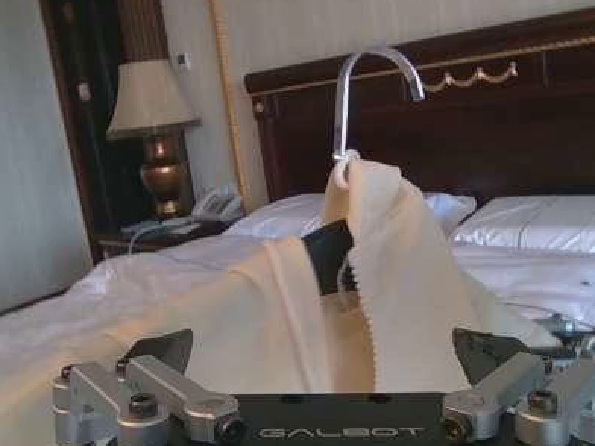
Pixel (516, 235) is at a depth of 147 cm.
The additional distance from the camera to pixel (35, 144), beyond pixel (296, 164), is 117 cm.
Seen from the camera, pixel (298, 172) lies at a depth of 251 cm.
Of pixel (261, 34) and pixel (442, 105), nearest the camera position is pixel (442, 105).
The z-distance from the camera to pixel (410, 25) is 206 cm.
